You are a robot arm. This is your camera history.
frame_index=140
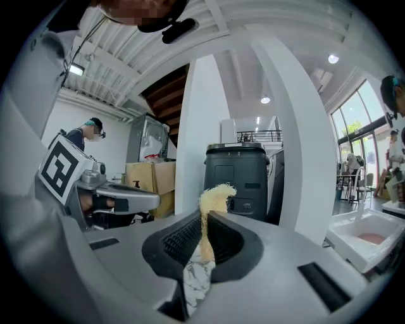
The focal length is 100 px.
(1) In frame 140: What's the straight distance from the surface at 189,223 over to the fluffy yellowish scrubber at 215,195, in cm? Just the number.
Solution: 4.4
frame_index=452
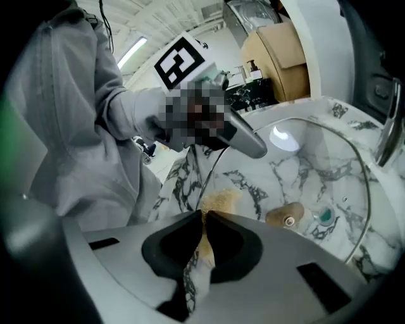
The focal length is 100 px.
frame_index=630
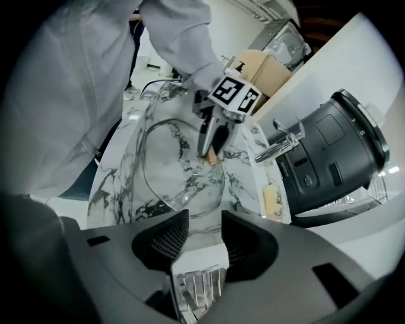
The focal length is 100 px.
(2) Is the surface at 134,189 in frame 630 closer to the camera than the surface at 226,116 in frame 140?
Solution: yes
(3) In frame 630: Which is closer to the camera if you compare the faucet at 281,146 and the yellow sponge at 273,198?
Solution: faucet
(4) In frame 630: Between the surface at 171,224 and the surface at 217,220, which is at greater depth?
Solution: surface at 217,220
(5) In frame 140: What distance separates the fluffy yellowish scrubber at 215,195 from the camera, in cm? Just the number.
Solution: 11.3
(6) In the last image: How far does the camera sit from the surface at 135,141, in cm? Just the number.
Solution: 14.6
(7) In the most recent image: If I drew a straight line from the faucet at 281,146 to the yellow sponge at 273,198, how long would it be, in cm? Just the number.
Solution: 17.0
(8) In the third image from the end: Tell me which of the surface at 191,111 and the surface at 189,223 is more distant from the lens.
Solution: surface at 191,111
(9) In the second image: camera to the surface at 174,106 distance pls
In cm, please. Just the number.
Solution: 9.8
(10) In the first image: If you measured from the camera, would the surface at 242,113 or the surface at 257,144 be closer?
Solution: surface at 257,144
